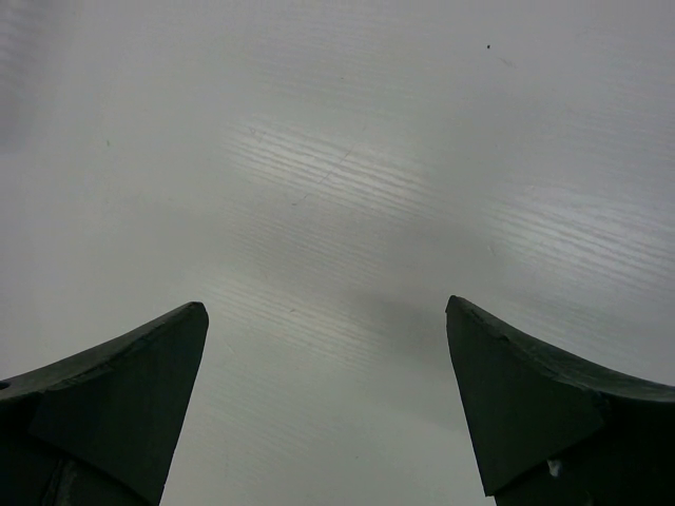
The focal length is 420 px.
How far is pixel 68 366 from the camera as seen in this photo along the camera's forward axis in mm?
88

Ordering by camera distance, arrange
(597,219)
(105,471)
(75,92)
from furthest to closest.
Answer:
(75,92) > (597,219) > (105,471)

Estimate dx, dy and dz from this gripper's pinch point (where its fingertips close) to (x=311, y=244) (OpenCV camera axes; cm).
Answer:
(-1.3, -2.7, 12.2)

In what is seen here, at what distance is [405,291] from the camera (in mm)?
257

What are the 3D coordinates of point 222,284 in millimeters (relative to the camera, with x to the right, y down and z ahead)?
(-82, 20, 292)

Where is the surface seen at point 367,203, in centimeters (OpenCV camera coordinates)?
(1.7, -3.2, 25.9)

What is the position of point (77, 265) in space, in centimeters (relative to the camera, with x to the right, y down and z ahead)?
(-20.8, 0.7, 32.8)

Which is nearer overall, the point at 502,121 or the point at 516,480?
the point at 516,480

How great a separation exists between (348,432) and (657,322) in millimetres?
191

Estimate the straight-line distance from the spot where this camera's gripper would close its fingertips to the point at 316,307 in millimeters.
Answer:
126

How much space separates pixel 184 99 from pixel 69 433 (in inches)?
10.41

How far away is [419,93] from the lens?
0.246 m

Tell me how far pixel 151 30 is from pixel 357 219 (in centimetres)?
20.2

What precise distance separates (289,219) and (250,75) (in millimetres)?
99

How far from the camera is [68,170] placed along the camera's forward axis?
0.323 meters

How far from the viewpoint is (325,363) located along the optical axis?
0.903ft

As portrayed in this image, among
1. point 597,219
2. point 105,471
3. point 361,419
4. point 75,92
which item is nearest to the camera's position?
point 105,471

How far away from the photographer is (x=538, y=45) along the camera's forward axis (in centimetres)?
22.7

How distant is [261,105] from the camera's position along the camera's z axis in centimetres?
27.4

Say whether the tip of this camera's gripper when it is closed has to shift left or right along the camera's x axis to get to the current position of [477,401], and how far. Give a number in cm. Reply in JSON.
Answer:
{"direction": "right", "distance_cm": 4.4}

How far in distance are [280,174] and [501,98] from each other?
14.1 centimetres

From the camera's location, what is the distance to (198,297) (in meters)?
0.299

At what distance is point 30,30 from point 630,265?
0.450 metres

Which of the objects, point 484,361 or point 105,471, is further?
point 484,361

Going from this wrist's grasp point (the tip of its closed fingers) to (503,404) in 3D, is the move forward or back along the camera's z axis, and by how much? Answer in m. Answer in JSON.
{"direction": "back", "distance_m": 0.052}

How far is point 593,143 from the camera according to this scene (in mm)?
223
